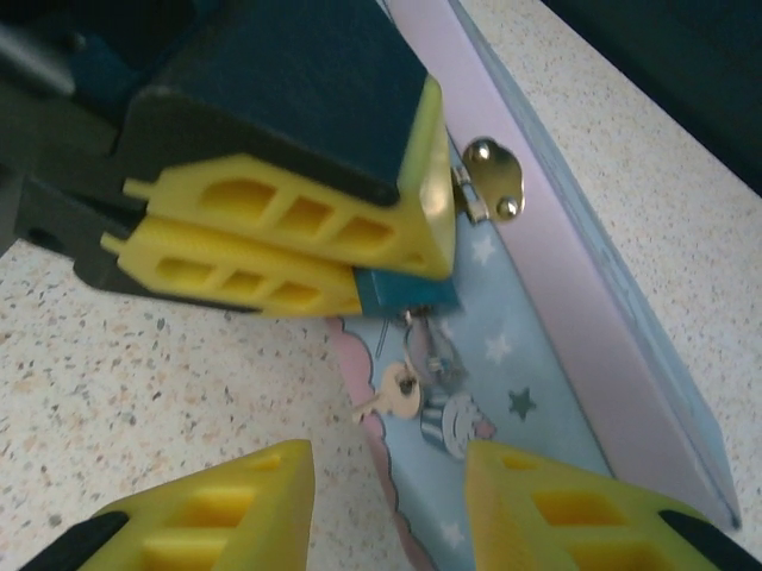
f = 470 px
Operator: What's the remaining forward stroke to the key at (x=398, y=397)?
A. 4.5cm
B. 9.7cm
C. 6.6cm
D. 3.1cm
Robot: D.
